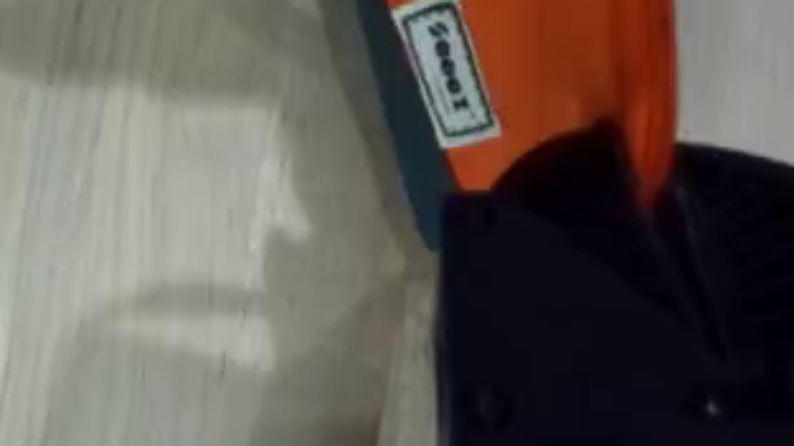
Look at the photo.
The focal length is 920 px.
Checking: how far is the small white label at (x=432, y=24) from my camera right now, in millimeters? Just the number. 210
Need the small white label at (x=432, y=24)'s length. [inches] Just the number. 1.3
